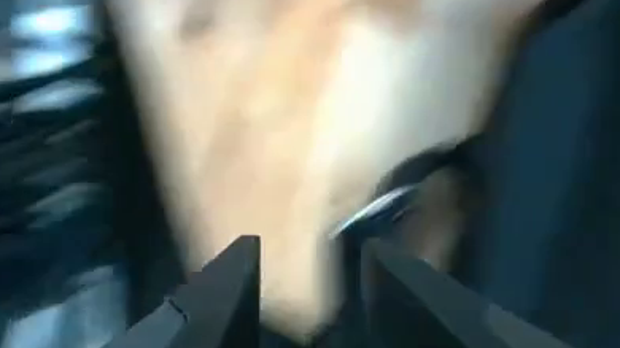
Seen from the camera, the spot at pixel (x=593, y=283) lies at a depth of 0.190 m.
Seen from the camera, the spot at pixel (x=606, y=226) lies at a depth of 0.195 m.
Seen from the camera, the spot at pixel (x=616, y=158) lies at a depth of 0.202 m.
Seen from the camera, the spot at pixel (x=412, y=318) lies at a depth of 0.079 m.
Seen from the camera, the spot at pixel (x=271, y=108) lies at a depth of 0.226 m.
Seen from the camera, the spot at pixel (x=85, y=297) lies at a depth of 0.177 m.
